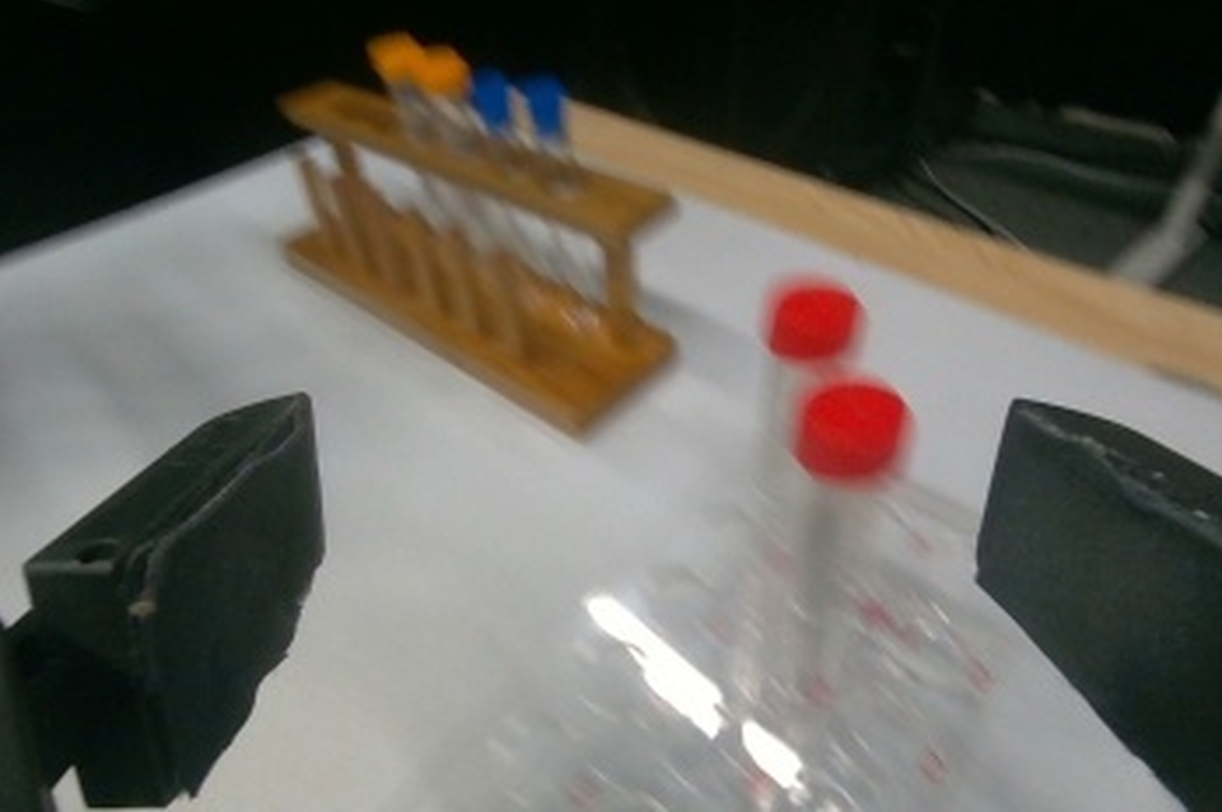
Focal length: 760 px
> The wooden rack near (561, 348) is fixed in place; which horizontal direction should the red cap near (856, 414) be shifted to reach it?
Left
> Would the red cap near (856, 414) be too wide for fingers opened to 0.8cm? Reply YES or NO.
YES
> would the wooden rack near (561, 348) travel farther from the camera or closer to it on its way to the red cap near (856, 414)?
Closer
